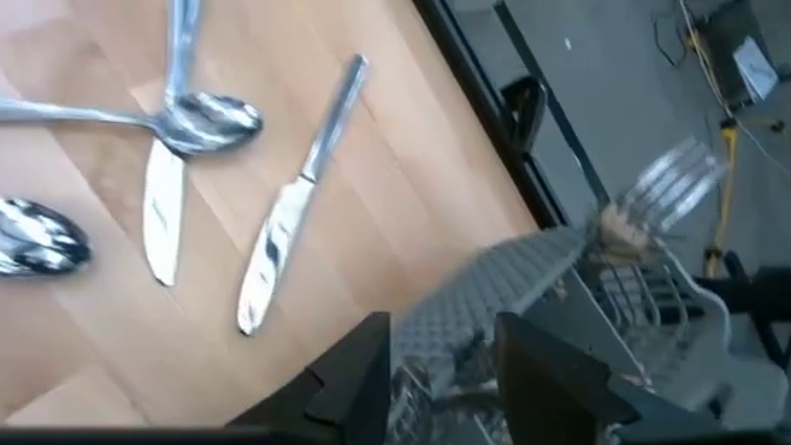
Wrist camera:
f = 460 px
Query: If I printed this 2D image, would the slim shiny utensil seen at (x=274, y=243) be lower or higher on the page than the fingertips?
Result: higher
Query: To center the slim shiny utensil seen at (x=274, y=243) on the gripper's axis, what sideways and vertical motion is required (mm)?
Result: left 95 / down 44
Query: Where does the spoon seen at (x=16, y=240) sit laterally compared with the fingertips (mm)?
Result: left 194
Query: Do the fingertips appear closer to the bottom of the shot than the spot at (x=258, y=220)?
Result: yes
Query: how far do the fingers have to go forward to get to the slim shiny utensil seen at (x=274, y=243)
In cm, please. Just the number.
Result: 18.6
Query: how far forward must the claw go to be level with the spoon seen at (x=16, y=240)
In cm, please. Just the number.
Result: 10.8
